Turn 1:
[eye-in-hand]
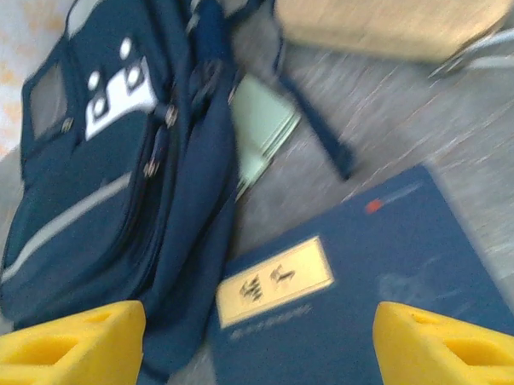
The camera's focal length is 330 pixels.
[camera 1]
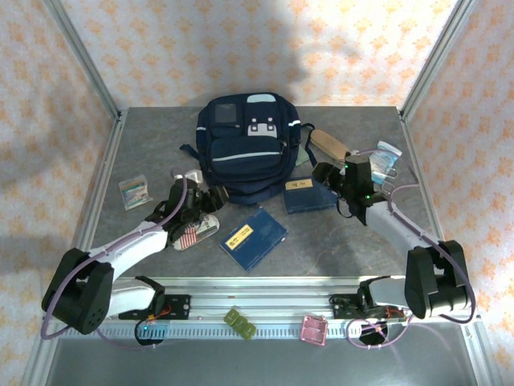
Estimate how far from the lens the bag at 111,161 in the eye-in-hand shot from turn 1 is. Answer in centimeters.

29.1 cm

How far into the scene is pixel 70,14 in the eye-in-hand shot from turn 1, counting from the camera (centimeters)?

40.4 cm

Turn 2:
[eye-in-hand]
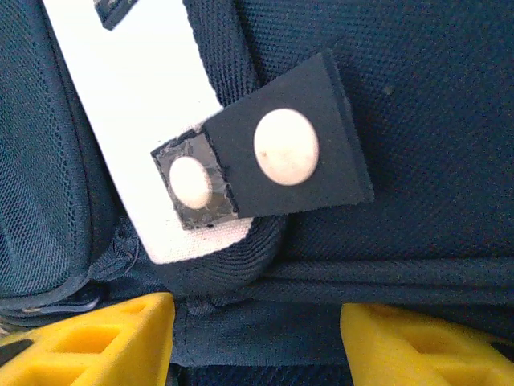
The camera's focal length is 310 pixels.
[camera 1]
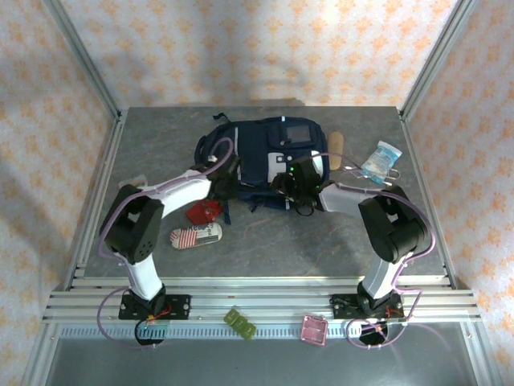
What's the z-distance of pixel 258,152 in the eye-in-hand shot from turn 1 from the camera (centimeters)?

27.3 cm

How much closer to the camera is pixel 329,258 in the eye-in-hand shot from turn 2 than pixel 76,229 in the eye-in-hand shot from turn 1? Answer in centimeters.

20.1 cm

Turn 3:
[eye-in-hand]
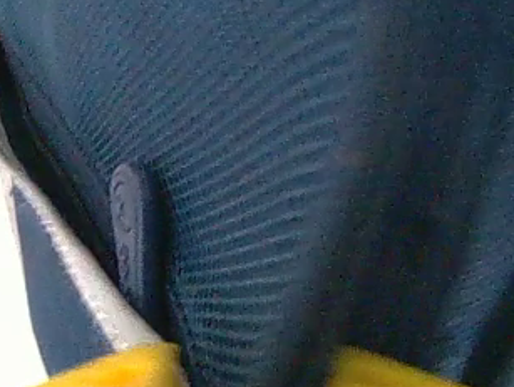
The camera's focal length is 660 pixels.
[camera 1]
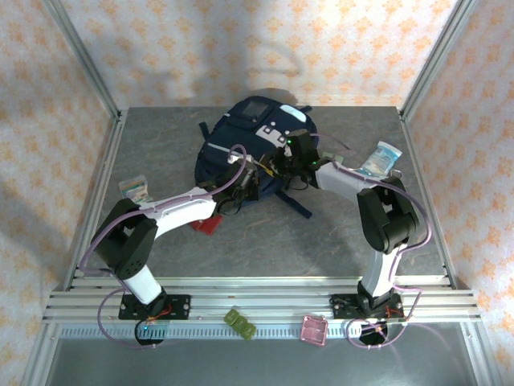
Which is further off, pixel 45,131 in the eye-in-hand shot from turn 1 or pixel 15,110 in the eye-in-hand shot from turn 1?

pixel 15,110 in the eye-in-hand shot from turn 1

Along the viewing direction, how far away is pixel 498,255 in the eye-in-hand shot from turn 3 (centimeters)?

9.0 cm

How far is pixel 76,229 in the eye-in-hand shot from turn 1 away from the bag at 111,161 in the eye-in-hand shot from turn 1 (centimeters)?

6.4 cm

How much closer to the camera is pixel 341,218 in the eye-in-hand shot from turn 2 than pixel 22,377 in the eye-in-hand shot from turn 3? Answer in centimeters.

60.7 cm

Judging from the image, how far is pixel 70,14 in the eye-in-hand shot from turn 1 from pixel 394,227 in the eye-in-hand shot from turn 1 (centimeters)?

44.4 cm

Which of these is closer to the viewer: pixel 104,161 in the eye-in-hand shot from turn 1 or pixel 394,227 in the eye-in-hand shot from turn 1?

pixel 394,227 in the eye-in-hand shot from turn 1

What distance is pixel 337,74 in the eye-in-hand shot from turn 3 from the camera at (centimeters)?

7.1 cm

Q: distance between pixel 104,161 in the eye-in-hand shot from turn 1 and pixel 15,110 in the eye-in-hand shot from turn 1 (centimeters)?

41.4 cm

